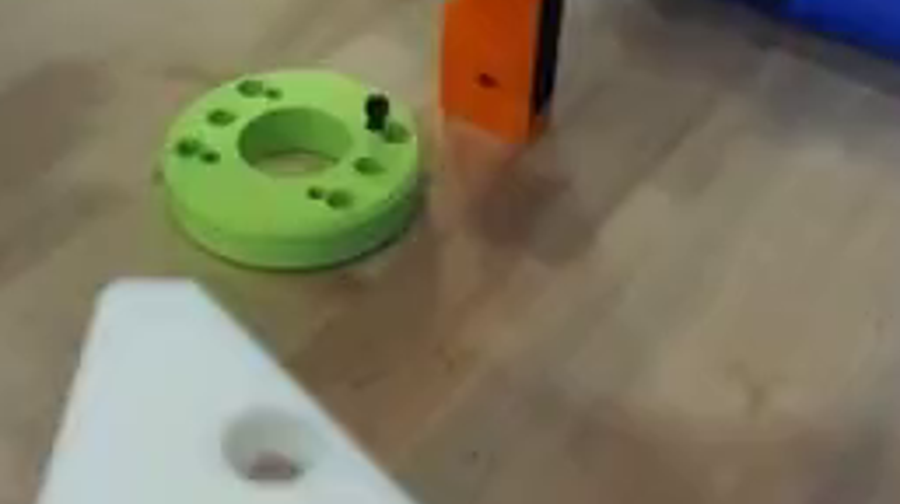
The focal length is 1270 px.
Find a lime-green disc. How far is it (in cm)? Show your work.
Location: (292, 148)
Edge pixels: (159, 169), (418, 169)
Size in the image = 418 − 159 = 259 px
Real size ≈ 8.5 cm
Depth = focal length × real size ÷ size in the image = 1270 × 8.5 ÷ 259 = 41.7 cm
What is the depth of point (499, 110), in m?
0.465
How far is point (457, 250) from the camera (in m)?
0.421
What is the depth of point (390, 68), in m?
0.502
